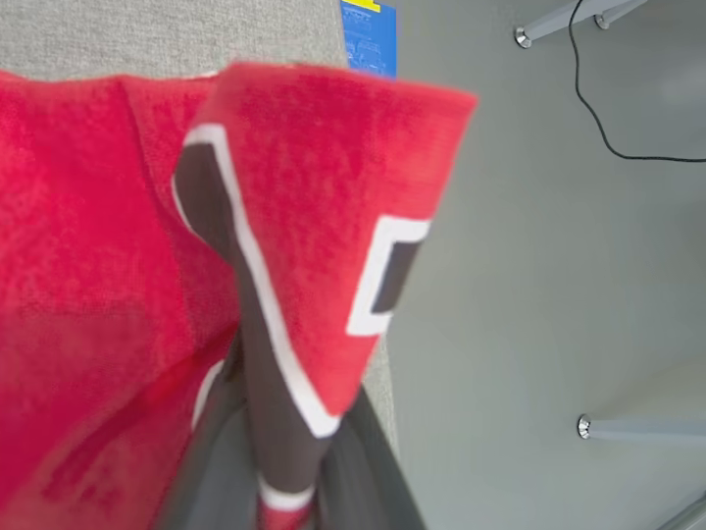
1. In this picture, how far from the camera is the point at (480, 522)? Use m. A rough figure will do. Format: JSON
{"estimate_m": 0.91}
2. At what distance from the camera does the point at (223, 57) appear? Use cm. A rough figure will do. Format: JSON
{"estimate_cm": 21}
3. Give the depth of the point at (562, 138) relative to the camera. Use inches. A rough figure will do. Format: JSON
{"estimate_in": 44}
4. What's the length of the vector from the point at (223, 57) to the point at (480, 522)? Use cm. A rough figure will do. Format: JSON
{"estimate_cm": 94}
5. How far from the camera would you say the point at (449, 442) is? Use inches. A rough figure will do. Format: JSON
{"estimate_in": 35}
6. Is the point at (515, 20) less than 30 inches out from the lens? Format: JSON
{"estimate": false}
